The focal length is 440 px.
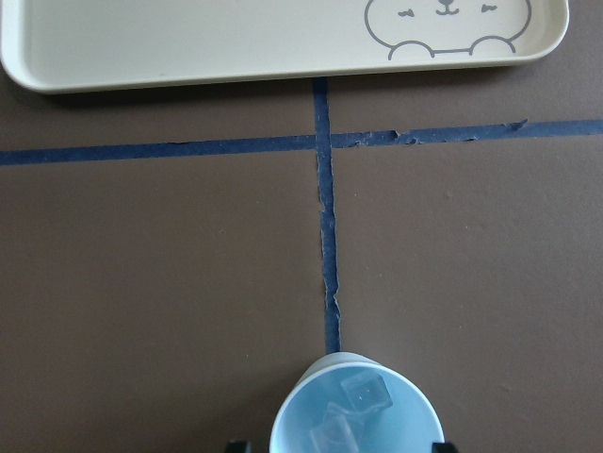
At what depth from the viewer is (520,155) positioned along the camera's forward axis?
28.6 cm

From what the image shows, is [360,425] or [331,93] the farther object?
[331,93]

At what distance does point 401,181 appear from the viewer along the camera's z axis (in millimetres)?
287

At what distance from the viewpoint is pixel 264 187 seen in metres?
0.29

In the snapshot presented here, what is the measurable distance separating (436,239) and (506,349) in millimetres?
81

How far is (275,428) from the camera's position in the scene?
0.20m

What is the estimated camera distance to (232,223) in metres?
0.29

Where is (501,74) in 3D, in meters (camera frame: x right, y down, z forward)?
(0.134, -0.101, 0.292)

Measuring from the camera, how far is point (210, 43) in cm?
29.8

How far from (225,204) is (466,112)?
0.562 ft

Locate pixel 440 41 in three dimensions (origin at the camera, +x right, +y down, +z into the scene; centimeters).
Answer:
(9.3, -12.4, 29.5)

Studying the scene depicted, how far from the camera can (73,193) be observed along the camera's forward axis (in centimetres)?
29.1

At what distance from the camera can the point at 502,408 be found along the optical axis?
0.27 metres

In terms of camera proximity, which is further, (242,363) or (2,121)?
(2,121)

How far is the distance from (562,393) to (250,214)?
0.23 metres

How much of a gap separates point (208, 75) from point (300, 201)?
4.03 inches

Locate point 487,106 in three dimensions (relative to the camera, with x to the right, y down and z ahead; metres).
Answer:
(0.123, -0.079, 0.290)

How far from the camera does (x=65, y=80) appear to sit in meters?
0.30

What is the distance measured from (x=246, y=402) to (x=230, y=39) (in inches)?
9.45

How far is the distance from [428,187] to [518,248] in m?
0.07

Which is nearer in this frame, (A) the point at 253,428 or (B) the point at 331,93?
(A) the point at 253,428
